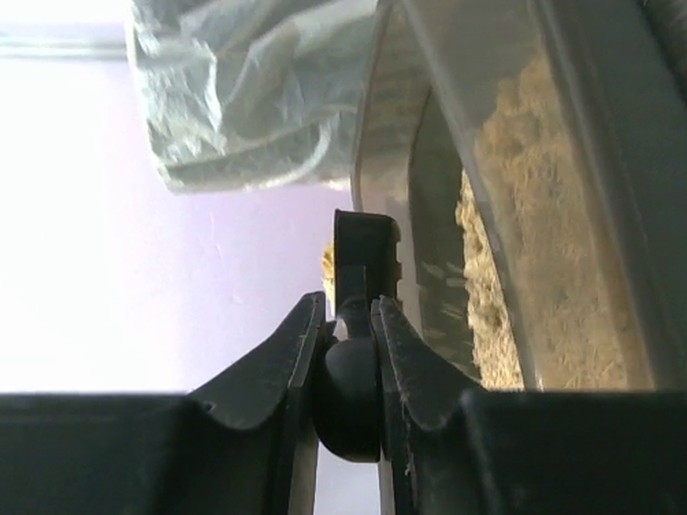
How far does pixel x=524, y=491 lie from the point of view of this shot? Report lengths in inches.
1.2
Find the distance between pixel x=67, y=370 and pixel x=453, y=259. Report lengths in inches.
28.9
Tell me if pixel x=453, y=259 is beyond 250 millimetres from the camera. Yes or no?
yes
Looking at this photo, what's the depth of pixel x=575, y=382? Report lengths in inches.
6.3
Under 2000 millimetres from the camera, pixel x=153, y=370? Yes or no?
yes
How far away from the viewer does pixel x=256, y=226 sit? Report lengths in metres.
0.932
